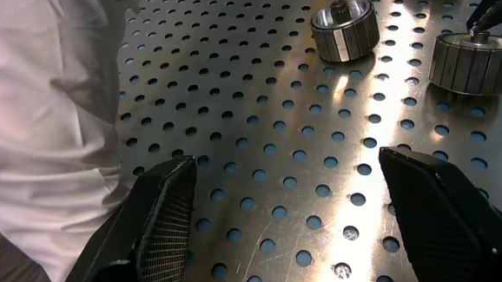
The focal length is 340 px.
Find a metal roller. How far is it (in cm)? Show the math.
Pixel: (345, 29)
Edges: (314, 36), (376, 23)
Apparent span = √((376 - 314)² + (36 - 23)²) = 63 px
Physical span ≈ 3.6 cm
Depth = focal length · physical span / apparent span = 340 · 3.6 / 63 = 19.4 cm
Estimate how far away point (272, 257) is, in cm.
13.8
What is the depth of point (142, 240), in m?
0.065
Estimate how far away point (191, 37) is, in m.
0.262
